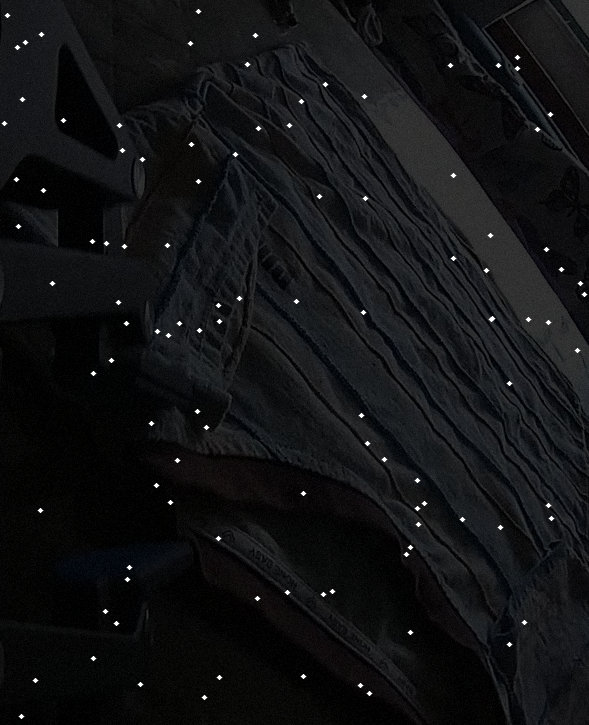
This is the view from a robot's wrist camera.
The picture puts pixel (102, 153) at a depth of nine centimetres.
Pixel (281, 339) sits twenty-six centimetres from the camera.
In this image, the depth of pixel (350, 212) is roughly thirty-eight centimetres.
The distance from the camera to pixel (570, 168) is one hundred ninety-one centimetres.
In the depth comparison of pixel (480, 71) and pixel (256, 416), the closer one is pixel (256, 416).
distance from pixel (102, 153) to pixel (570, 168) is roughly two hundred eleven centimetres
